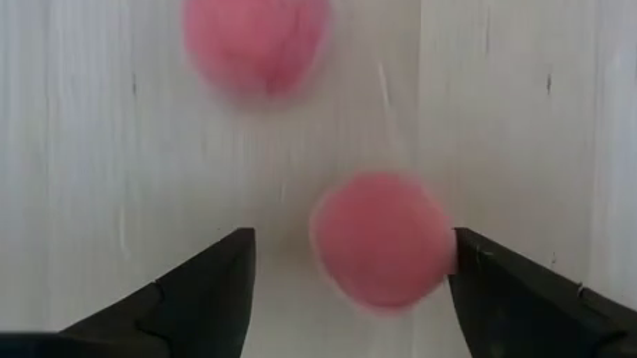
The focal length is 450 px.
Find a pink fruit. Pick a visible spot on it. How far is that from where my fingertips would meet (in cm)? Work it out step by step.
Where the fingertips would meet: at (355, 252), depth: about 11.0 cm
Pink fruit: at (382, 238), depth: about 10.0 cm
Ahead = object depth - fingertip depth = 10.0 - 11.0 = -1.0 cm
Right of the fingertips: about 0.5 cm
Down from the fingertips: about -0.5 cm
Straight-line distance = sqrt(ahead^2 + right^2 + down^2) = sqrt((-1.0)^2 + 0.5^2 + (-0.5)^2) = 1.2 cm
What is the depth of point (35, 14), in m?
0.112
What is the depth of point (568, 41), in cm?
11.6
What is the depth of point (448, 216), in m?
0.116
